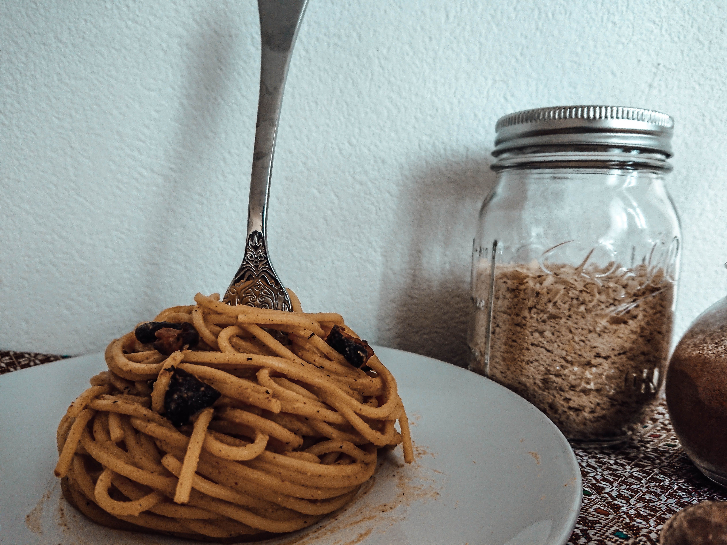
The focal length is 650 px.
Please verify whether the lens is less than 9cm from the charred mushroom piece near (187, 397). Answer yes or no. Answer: No
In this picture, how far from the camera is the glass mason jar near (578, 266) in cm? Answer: 26.0
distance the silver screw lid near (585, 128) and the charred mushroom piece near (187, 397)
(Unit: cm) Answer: 17.4
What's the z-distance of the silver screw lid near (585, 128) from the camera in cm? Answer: 24.9
